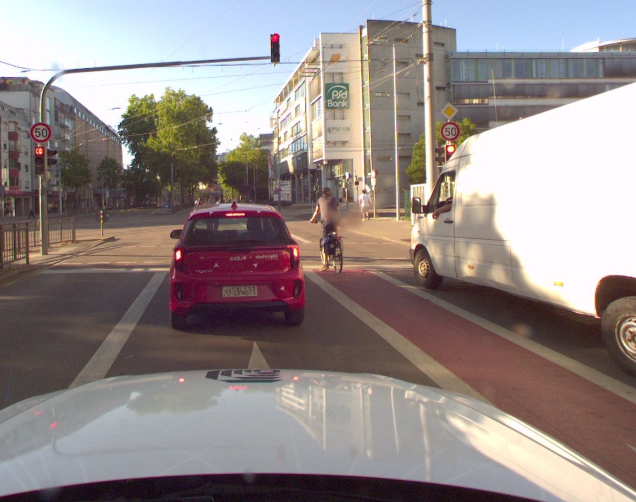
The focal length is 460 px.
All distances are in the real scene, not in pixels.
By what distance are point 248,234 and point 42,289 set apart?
4586mm

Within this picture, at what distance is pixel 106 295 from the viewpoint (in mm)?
7076

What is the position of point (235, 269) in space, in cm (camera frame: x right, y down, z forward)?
(-96, 21, 518)

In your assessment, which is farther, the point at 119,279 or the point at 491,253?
the point at 119,279

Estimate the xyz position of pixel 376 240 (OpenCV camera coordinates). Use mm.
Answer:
(1975, -448, 17446)

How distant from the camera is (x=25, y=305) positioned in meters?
6.30

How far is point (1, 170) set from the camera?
191ft

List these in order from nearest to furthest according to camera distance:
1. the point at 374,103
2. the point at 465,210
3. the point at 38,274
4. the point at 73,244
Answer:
1. the point at 465,210
2. the point at 38,274
3. the point at 73,244
4. the point at 374,103

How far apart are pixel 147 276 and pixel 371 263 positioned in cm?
506

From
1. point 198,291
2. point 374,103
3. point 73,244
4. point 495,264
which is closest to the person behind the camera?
point 198,291

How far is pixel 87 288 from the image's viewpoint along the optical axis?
24.9ft

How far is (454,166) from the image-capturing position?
24.1ft

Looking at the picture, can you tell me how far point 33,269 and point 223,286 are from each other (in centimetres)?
655

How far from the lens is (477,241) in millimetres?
6733

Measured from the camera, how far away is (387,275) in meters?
9.56

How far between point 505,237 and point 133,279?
6439mm

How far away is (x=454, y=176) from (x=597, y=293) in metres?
2.73

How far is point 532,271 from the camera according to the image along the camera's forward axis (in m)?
5.71

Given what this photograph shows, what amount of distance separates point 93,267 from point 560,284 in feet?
29.1

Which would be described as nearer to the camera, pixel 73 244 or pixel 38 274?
pixel 38 274

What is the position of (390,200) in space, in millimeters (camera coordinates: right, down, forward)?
(9255, -6986, 64345)

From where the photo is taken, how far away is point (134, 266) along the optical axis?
33.4 ft

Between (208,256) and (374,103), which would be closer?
(208,256)
